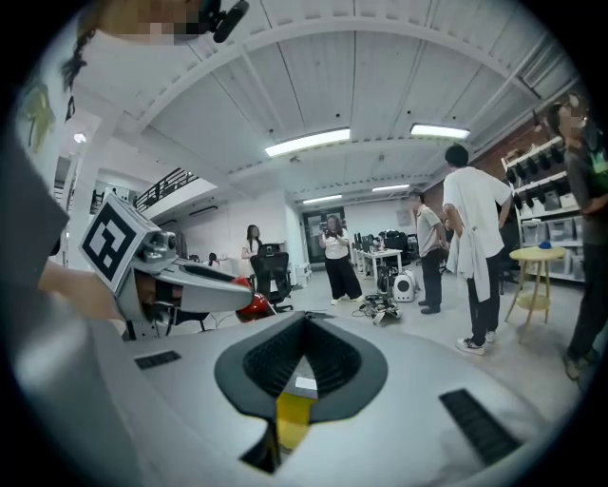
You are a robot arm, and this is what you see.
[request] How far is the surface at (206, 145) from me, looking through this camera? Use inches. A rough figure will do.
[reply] 72 in
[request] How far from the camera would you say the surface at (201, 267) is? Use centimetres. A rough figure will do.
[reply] 17 cm
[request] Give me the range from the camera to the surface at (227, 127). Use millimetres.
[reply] 1637 mm
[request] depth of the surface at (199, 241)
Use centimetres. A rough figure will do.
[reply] 435 cm
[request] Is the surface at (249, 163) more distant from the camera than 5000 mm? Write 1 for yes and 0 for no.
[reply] 0
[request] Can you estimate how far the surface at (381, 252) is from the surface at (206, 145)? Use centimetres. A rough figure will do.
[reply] 384 cm
